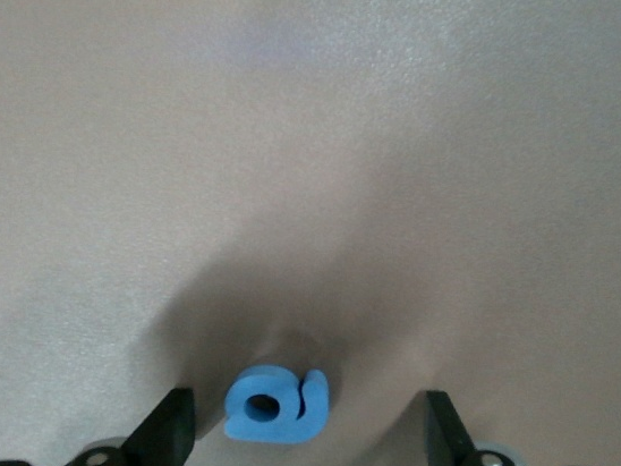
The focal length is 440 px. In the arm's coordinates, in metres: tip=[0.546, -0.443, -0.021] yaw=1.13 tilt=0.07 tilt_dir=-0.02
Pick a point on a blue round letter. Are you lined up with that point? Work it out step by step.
Blue round letter: pixel (277, 404)
Where the gripper would land: (309, 415)
Error right in the picture ~ -0.010 m
Error up in the picture ~ 0.013 m
Picture right, in the arm's axes = (cos(yaw), sin(yaw)) = (cos(1.13), sin(1.13)) = (0.427, 0.904)
Picture up, in the arm's axes = (-sin(yaw), cos(yaw)) = (-0.904, 0.427)
Move = error right * picture right + error up * picture up = -0.010 * (0.427, 0.904) + 0.013 * (-0.904, 0.427) = (-0.016, -0.003) m
Goal = tip + move = (0.546, -0.443) + (-0.016, -0.003) = (0.530, -0.446) m
Length of the move = sqrt((-0.016)**2 + (-0.003)**2) = 0.016 m
Lined up (within 0.02 m)? 0.016 < 0.02, so yes
